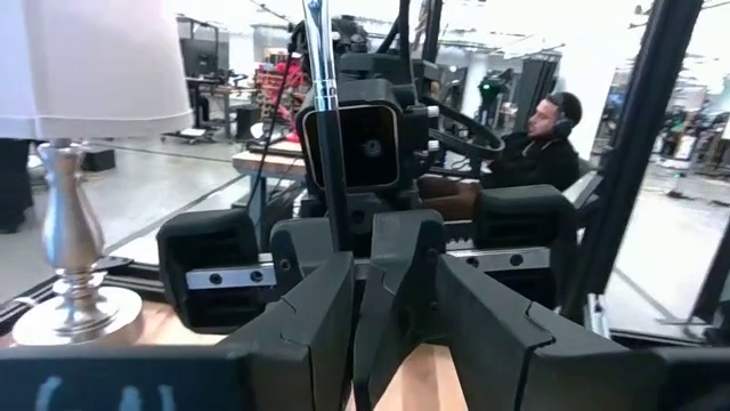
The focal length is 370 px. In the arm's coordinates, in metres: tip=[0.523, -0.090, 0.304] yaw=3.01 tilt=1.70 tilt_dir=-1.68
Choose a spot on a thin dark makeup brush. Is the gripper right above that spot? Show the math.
Thin dark makeup brush: pixel (322, 91)
Where the gripper would land: (392, 325)
Offset right in the picture ~ -0.032 m
Offset up in the picture ~ 0.026 m
Picture right, in the arm's axes = (cos(yaw), sin(yaw)) = (cos(3.01), sin(3.01)) = (-0.991, 0.131)
Picture up, in the arm's axes = (-sin(yaw), cos(yaw)) = (-0.131, -0.991)
Move = offset right * picture right + offset up * picture up = -0.032 * (-0.991, 0.131) + 0.026 * (-0.131, -0.991) = (0.028, -0.030) m
New position = tip + move = (0.523, -0.090) + (0.028, -0.030) = (0.551, -0.120) m
Length of the move = sqrt(0.028**2 + (-0.030)**2) = 0.041 m
Lined up (within 0.02 m)? 0.041 >= 0.02, so no
